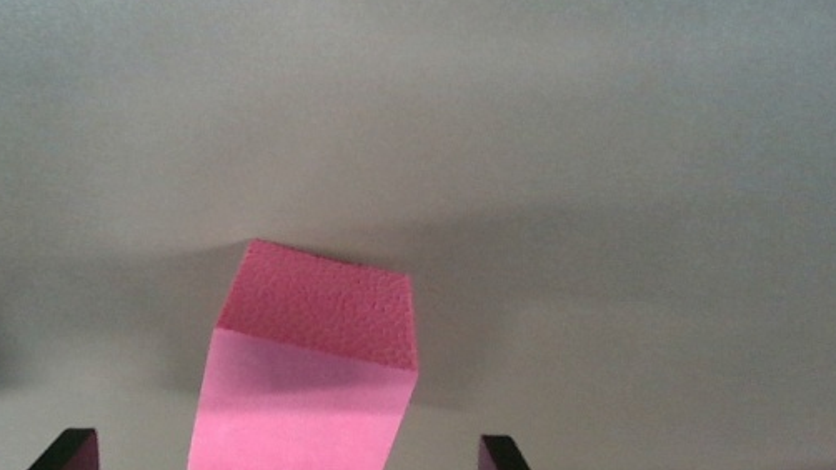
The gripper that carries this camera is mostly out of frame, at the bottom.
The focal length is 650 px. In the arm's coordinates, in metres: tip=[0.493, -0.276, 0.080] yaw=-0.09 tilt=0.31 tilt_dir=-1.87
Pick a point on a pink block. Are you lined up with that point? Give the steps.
Pink block: pixel (312, 362)
Going straight down, the gripper lands at: (301, 395)
Error right in the image ~ 0.004 m
Error up in the image ~ 0.011 m
Image right, in the arm's axes = (cos(yaw), sin(yaw)) = (cos(-0.09), sin(-0.09)) = (0.996, -0.090)
Image up, in the arm's axes = (-sin(yaw), cos(yaw)) = (0.090, 0.996)
Move = error right * image right + error up * image up = 0.004 * (0.996, -0.090) + 0.011 * (0.090, 0.996) = (0.005, 0.011) m
New position = tip + move = (0.493, -0.276) + (0.005, 0.011) = (0.498, -0.265) m
Distance to move = sqrt(0.005**2 + 0.011**2) = 0.012 m
Lined up (within 0.02 m)? 0.012 < 0.02, so yes
